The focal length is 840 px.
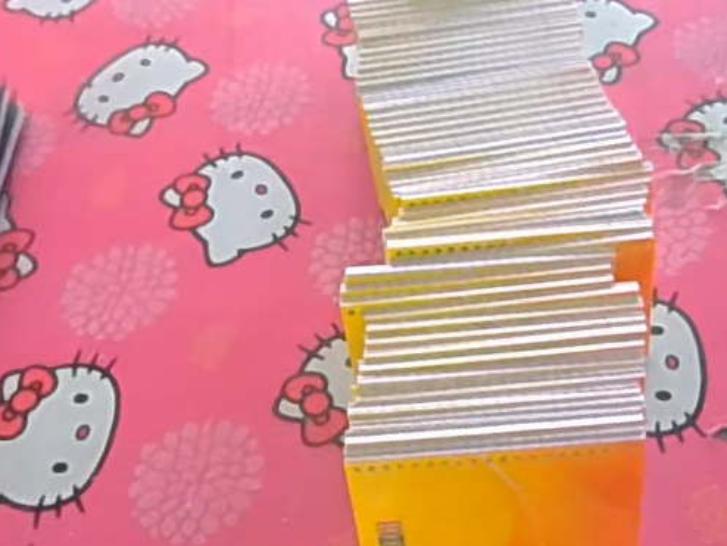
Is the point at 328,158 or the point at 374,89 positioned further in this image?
the point at 328,158

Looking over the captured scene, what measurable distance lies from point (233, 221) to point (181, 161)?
0.205ft

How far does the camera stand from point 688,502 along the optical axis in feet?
1.339

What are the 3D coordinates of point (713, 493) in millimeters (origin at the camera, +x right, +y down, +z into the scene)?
(175, 110, 407)

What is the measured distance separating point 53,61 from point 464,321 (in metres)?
0.397

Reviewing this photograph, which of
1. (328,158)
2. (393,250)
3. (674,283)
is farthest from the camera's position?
(328,158)

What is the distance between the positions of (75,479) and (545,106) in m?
0.317

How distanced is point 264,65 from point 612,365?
345 millimetres

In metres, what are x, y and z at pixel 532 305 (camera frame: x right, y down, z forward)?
(0.081, 0.015, 0.397)

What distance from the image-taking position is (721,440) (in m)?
0.418

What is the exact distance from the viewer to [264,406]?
47.0cm

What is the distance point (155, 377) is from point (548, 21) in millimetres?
302

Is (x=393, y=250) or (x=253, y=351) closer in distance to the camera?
(x=393, y=250)

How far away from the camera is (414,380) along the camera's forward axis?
386 millimetres

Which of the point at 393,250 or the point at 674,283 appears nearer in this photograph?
the point at 393,250

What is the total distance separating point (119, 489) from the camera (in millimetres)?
463

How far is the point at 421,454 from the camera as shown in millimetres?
372

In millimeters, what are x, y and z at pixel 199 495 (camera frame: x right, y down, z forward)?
(-82, 113, 453)

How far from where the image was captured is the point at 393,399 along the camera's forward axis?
0.383m

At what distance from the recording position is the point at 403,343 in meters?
0.395

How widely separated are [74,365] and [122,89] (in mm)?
209

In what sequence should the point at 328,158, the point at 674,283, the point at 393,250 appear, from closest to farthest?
the point at 393,250, the point at 674,283, the point at 328,158

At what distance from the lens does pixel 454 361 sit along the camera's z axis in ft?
1.277
